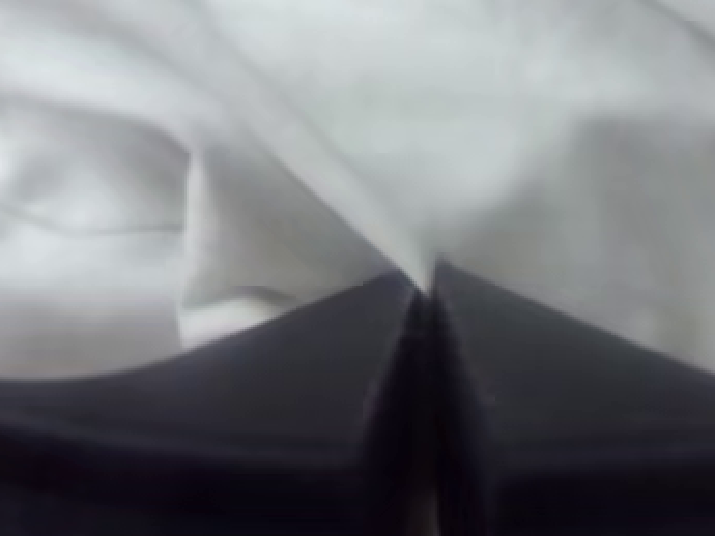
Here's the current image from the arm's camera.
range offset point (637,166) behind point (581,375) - 116mm.
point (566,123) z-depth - 178mm.
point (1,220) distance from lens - 178mm.
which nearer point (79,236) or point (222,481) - Point (222,481).
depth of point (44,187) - 179mm.
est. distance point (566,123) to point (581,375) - 132mm.
